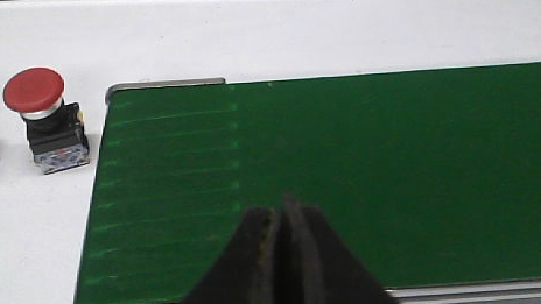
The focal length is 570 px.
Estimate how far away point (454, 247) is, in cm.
30.0
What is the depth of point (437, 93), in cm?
37.1
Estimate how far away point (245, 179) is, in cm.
33.3
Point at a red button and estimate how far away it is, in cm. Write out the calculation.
Location: (34, 89)
Opposite edges: (4, 90), (63, 90)
Size in pixels = 63 - 4 = 59 px
Physical size ≈ 3.7 cm
Depth = focal length × physical size / size in pixels = 570 × 3.7 / 59 = 35.7 cm
